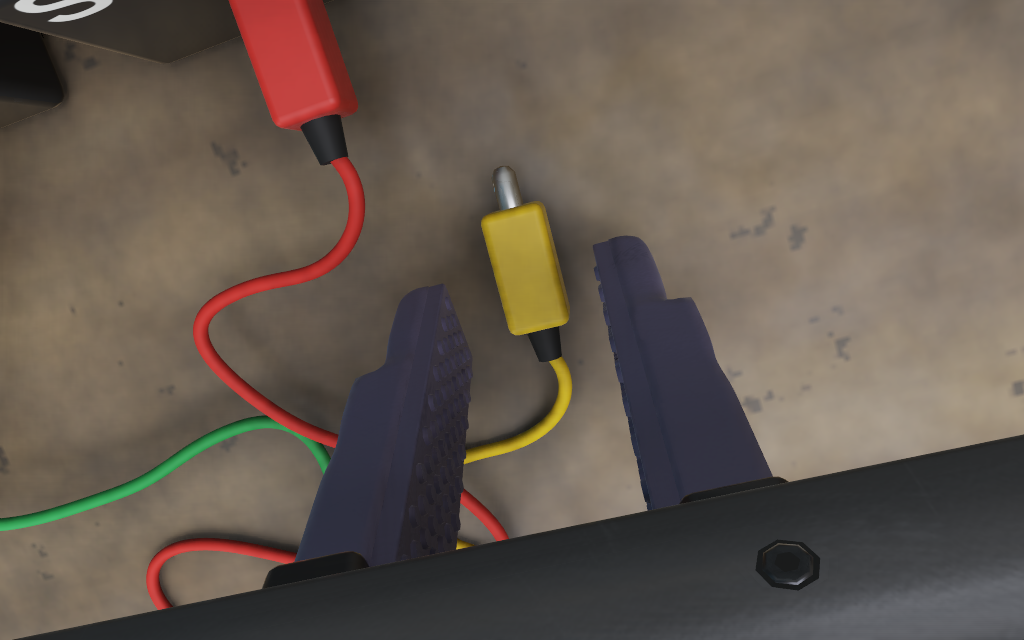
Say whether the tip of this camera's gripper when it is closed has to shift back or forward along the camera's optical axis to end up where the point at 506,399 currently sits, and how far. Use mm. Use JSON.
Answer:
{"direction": "forward", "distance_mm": 27}

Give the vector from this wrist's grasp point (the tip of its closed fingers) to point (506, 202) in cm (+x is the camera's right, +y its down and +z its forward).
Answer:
(-0.5, -2.3, 0.7)

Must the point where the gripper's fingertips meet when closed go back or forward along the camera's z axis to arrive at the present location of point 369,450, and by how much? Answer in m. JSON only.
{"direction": "back", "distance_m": 0.047}

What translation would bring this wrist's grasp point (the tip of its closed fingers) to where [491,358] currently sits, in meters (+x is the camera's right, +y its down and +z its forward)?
(-0.009, 0.013, 0.025)

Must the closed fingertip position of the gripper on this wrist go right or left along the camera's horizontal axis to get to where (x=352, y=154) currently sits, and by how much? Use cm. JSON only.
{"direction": "left", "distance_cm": 4.2}

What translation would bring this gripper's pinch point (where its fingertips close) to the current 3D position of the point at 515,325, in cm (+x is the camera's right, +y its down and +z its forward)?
(-0.3, 0.5, 0.8)

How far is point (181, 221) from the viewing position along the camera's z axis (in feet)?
0.585

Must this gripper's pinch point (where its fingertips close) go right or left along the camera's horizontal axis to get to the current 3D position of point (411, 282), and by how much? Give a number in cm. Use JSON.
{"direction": "left", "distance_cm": 2.8}

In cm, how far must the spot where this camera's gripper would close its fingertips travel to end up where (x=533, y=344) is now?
1.7

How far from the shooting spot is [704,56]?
0.522ft

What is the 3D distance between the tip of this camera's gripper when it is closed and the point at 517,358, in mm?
28

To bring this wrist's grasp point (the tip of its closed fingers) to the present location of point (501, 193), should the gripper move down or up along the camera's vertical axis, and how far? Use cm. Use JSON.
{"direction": "up", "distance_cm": 2.5}

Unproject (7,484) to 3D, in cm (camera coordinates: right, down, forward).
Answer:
(-13.9, 4.5, 19.8)

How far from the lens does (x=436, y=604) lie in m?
0.063

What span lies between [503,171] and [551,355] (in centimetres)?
4.3

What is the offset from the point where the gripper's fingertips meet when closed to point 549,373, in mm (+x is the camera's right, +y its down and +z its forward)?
(5, 17, 24)

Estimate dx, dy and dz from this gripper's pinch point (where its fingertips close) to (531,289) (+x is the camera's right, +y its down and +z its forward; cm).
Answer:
(0.1, -0.3, 0.6)

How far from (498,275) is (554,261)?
0.013 m

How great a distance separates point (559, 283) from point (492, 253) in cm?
1.6

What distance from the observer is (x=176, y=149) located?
17.5cm
